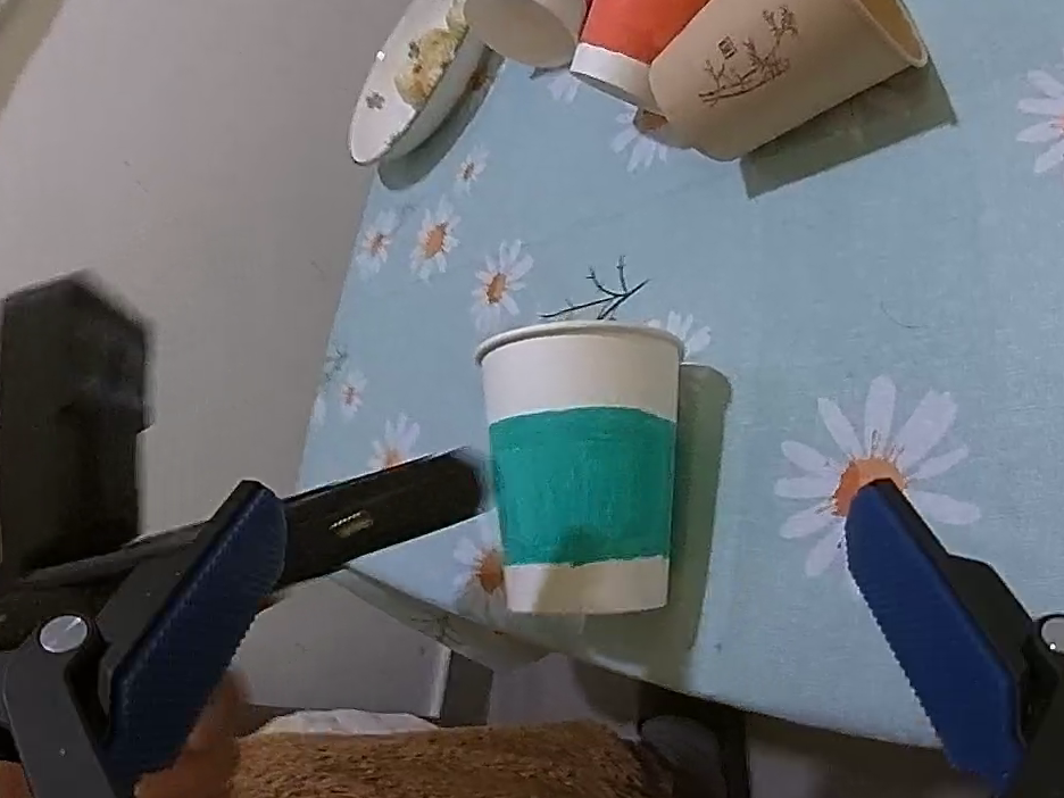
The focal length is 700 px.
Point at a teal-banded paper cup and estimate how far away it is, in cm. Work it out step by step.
Pixel: (578, 397)
Edges: (579, 322), (579, 613)
Size in pixels = 613 - 322 = 291 px
True size ~ 9.2 cm
Depth = focal length * true size / size in pixels = 700 * 9.2 / 291 = 22.1 cm
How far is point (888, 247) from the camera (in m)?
0.210
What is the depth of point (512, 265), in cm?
38.5
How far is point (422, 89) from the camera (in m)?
0.543
